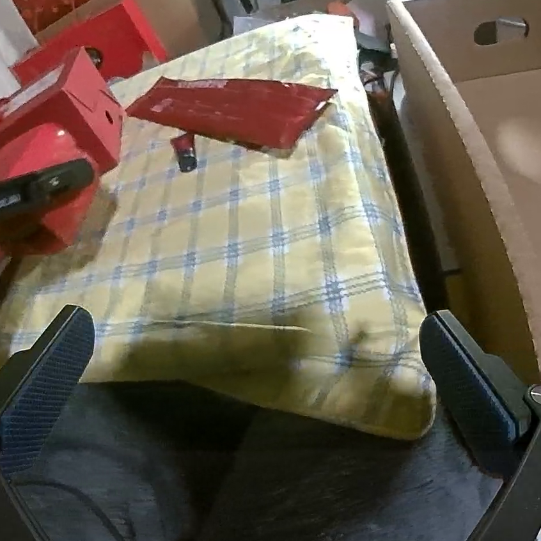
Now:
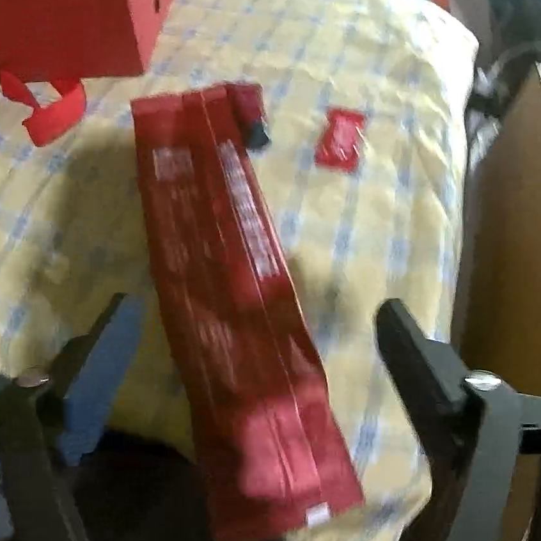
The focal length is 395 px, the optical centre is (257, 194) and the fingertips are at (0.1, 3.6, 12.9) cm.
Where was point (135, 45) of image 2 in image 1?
[101, 145]
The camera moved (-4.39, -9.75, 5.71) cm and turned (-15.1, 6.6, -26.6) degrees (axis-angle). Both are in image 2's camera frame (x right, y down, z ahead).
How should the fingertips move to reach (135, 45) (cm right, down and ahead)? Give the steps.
In image 1: (101, 145)
Lens distortion: large, but it has little effect on this depth
Corrected for the turn = (101, 145) rotated by (15.1, -6.6, 26.6) degrees = (100, -58)
Shift in y = -58 − 45 = -103 px
Pixels from centre = -58 − 194 = -252 px
Depth = (focal length × move down − pixels from centre × move ahead) / shift = (395 × (-9.75) − (-252) × 5.71) / (-103) = (-3851.25 − (-1438.92)) / (-103) = -2412.33 / (-103) = 23.4 cm
Right of the camera ≈ -7.9 cm
Down from the camera ≈ -9.7 cm
From the fingertips = (right, down, depth) − fingertips = (-7.9, -9.7, 23.4) − (0.1, 3.6, 12.9) = (-8.0, -13.3, 10.5) cm
Between the fingers? no
